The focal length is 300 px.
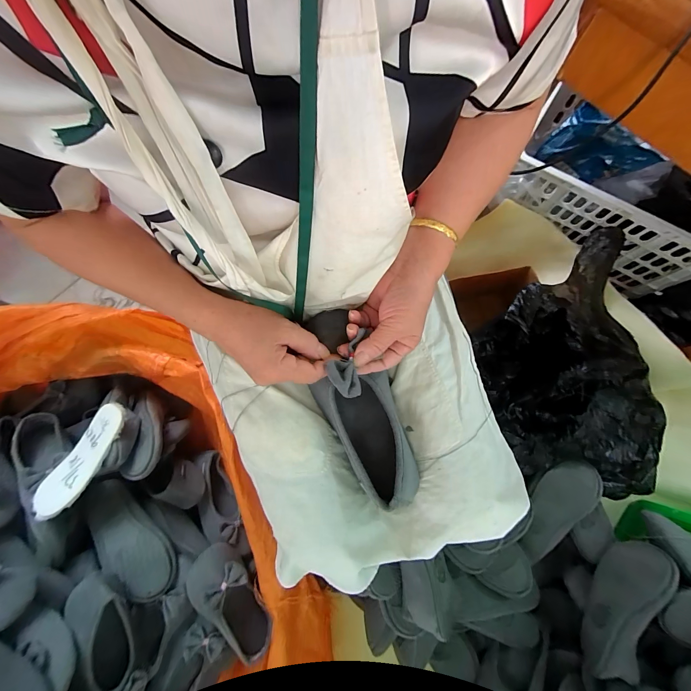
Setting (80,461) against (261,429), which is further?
(80,461)

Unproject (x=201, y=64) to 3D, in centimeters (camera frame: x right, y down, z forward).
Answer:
(-7.4, -14.5, 15.4)

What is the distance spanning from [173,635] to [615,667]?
2.557ft

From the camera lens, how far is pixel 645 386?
0.580 meters

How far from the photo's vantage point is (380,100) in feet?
0.485

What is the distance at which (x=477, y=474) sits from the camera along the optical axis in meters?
0.335

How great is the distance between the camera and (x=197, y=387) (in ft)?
2.348

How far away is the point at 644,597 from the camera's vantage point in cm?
49.7

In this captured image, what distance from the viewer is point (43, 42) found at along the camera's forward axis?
0.460 feet

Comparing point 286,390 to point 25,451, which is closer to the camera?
point 286,390

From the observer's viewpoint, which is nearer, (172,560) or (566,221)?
(172,560)

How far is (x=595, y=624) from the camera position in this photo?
0.533 metres

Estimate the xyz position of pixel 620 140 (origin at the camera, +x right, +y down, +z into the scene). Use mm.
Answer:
(551, -409, 601)

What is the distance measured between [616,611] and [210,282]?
0.828 metres

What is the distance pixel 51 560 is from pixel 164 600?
0.206 meters

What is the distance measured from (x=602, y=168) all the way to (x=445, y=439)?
2.327 ft

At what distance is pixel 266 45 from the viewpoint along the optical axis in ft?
0.449

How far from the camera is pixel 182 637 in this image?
1.885 ft

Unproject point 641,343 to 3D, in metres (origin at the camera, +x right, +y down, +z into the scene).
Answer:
(0.604, -0.004, 0.612)

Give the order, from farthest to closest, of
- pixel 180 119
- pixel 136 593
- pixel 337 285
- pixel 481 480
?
pixel 136 593 > pixel 481 480 > pixel 337 285 > pixel 180 119

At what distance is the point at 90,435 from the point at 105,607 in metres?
0.279

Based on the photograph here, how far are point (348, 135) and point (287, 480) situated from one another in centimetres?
32.3

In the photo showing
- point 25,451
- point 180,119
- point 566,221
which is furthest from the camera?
point 566,221
